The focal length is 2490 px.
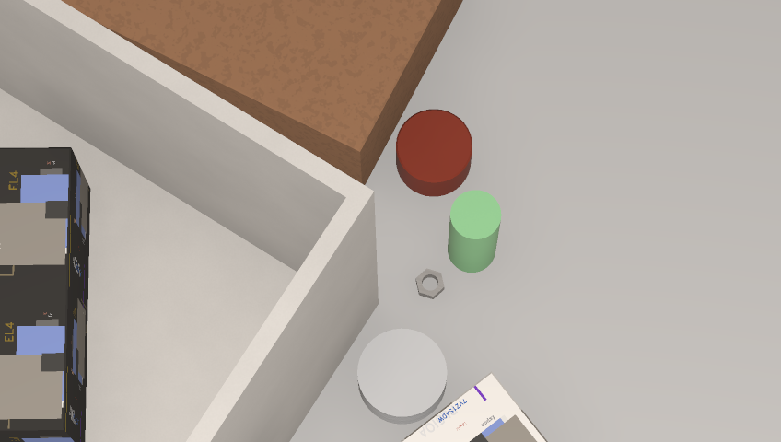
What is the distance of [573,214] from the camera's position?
1.25m

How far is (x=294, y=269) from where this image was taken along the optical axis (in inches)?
48.76

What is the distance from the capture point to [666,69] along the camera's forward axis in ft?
4.16

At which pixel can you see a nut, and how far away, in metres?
[434, 275], 1.236 metres

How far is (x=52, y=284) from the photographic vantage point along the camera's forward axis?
1160 mm

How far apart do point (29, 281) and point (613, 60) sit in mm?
323

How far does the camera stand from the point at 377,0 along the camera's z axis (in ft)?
3.94

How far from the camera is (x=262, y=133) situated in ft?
3.39

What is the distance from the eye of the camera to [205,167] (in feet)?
3.73

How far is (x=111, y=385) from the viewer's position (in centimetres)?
122.7

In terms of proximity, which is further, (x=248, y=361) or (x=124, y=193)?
(x=124, y=193)

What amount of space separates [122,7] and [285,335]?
246mm

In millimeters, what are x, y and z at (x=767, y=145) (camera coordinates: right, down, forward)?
(191, -38, 1258)

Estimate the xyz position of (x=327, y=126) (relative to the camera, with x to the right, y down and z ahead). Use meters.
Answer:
(-0.030, -0.045, 1.186)

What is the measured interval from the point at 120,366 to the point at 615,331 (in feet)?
0.81

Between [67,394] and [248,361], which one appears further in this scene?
[67,394]

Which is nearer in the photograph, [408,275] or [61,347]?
[61,347]

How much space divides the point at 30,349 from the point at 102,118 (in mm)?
115
